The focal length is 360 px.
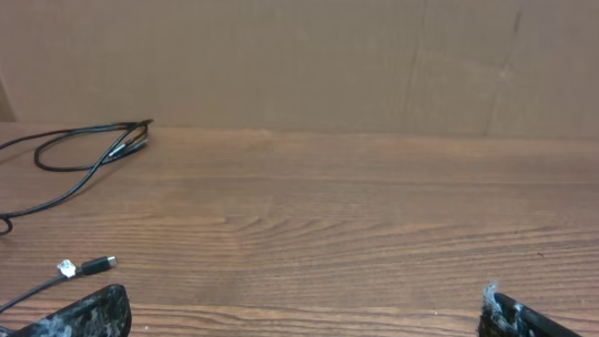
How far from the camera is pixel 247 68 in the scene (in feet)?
1.92

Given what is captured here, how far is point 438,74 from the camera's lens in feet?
1.89

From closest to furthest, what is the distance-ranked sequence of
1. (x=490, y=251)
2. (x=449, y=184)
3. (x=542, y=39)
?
(x=490, y=251) → (x=449, y=184) → (x=542, y=39)

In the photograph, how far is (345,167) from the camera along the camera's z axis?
508 millimetres

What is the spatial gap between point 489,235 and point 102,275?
15.25 inches

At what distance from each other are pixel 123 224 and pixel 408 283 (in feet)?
0.98

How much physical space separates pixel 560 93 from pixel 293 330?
591mm

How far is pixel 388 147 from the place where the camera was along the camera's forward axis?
569 millimetres

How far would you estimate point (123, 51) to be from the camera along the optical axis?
1.910ft

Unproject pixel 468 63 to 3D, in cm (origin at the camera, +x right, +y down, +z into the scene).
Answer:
(26.9, -16.6, 56.7)

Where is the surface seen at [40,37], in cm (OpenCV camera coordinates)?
(-40.7, -20.7, 58.1)

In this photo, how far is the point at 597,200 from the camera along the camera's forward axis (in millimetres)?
442

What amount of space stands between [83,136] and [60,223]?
9.61 inches

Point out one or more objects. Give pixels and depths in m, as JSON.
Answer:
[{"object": "brown cardboard wall", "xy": [310, 47], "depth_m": 0.566}]

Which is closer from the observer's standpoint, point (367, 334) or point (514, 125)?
point (367, 334)

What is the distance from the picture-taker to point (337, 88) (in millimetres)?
594

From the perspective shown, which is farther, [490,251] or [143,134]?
[143,134]

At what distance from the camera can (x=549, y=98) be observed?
588mm
